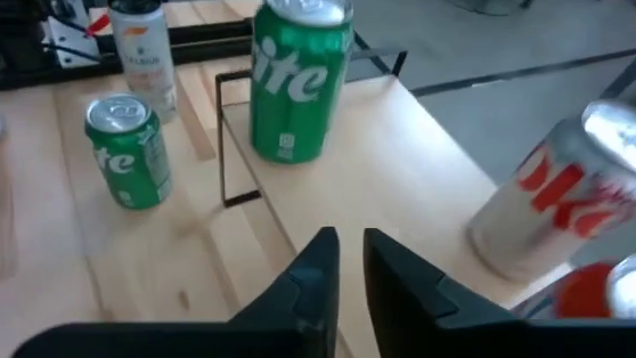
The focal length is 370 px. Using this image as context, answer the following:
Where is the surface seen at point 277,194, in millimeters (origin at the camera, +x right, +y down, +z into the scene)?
(-31, 12, 286)

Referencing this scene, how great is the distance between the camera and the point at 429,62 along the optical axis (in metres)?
2.324

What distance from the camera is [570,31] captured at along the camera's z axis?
9.772 feet

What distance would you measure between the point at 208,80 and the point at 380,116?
1.077ft

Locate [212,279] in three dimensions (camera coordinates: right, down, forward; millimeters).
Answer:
(-109, 104, 383)

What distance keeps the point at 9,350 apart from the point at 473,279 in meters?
0.385

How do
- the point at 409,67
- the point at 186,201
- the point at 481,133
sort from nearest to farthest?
the point at 186,201 → the point at 481,133 → the point at 409,67

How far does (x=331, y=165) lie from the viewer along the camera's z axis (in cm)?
31.4

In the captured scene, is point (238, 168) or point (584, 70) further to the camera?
point (584, 70)

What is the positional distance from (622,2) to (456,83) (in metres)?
2.760

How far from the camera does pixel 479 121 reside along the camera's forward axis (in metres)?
2.031

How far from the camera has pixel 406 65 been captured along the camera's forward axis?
2.261 meters

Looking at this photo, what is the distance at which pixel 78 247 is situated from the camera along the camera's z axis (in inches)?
15.00

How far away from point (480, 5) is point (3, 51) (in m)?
3.211

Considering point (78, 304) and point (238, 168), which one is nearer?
point (78, 304)

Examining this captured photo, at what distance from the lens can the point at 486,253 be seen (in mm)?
270

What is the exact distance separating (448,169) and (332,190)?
0.116 meters

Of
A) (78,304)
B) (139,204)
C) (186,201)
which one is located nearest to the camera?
(78,304)

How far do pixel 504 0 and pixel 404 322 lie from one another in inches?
149.49

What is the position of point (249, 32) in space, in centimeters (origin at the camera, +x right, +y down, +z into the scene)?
(-12.1, -25.7, 65.8)

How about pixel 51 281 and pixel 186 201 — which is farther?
pixel 186 201

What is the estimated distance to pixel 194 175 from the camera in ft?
1.522

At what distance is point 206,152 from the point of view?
490 millimetres
